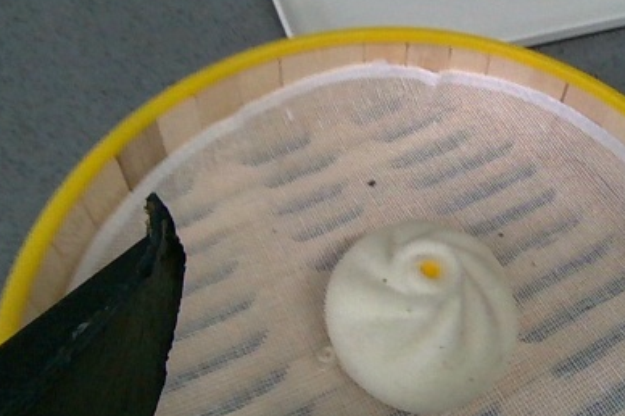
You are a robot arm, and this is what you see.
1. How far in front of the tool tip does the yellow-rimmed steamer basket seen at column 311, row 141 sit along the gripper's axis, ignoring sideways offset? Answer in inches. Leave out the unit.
5.6
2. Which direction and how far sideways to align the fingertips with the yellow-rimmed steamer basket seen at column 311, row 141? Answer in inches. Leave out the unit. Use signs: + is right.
-1.5
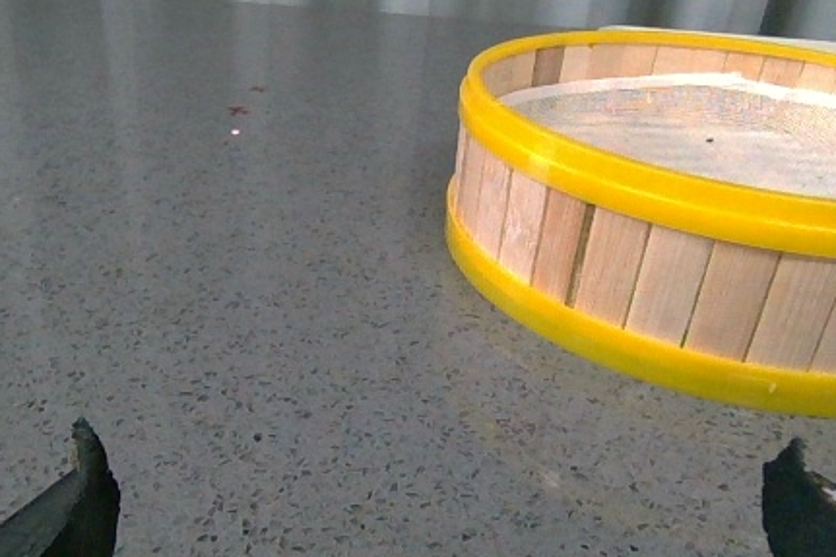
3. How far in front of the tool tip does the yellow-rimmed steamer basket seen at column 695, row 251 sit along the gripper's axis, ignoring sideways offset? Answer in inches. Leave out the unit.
4.8
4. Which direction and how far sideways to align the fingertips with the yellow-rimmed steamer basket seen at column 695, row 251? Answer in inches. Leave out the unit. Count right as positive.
+3.4
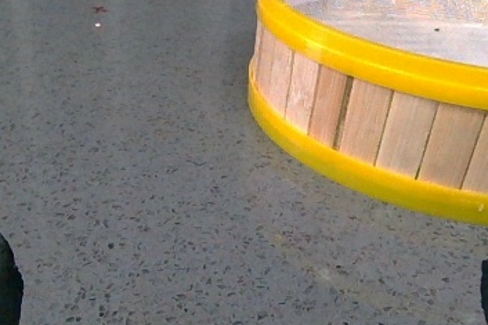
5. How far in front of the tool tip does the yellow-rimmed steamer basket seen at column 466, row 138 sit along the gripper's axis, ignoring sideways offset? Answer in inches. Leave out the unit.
4.5
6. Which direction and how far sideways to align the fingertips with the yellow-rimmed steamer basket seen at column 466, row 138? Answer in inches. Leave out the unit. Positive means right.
+3.8
